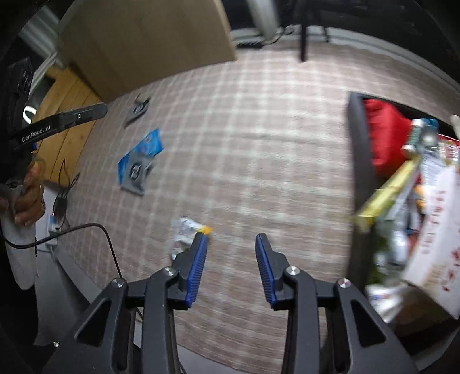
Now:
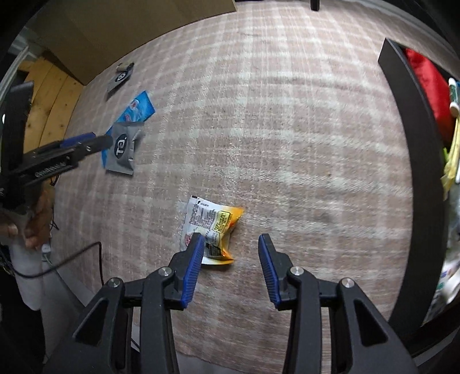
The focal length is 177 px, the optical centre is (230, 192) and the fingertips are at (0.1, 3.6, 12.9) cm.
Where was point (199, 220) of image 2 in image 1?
[184, 232]
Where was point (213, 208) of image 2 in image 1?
[194, 225]
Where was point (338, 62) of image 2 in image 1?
[305, 118]
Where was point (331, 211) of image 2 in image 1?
[273, 236]
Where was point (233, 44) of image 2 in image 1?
[226, 98]
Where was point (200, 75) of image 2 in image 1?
[199, 125]
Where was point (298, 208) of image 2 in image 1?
[249, 231]
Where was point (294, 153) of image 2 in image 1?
[252, 194]
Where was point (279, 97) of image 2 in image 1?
[249, 151]
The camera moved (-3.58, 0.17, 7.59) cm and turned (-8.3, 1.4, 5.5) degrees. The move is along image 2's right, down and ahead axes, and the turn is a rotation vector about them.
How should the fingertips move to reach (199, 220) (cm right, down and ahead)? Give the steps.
Same point in image 1: (184, 232)
Lens distortion: too large to triangulate
Estimated depth ≈ 15.8 cm
Right of the camera = (x - centre x) · depth / focal length = (199 - 230) · 15.8 / 177 = -2.8 cm
Down from the camera = (y - centre y) · depth / focal length = (220 - 192) · 15.8 / 177 = 2.5 cm
From the fingertips = (right, down, depth) - fingertips = (-2.8, 2.5, 15.8) - (0.1, 3.6, 12.9) = (-2.9, -1.1, 2.9) cm
Between the fingers? no
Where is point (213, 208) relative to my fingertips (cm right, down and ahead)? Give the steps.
Same point in image 1: (194, 225)
Lens distortion: small
Corrected for the turn = (194, 225) rotated by (8.3, -1.4, -5.5) degrees = (192, 203)
Shift in x = 192 - 213 = -21 px
Pixels from centre = 192 - 230 = -38 px
Depth = (focal length · move right - pixels from centre · move ahead) / shift = (177 · (-3.58) - (-38) · 7.59) / (-21) = (-633.66 - (-288.42)) / (-21) = -345.24 / (-21) = 16.4 cm
Right of the camera = (x - centre x) · depth / focal length = (213 - 230) · 16.4 / 177 = -1.6 cm
Down from the camera = (y - centre y) · depth / focal length = (208 - 192) · 16.4 / 177 = 1.5 cm
From the fingertips = (right, down, depth) - fingertips = (-1.6, 1.5, 16.4) - (0.1, 3.6, 12.9) = (-1.7, -2.1, 3.5) cm
Between the fingers? no
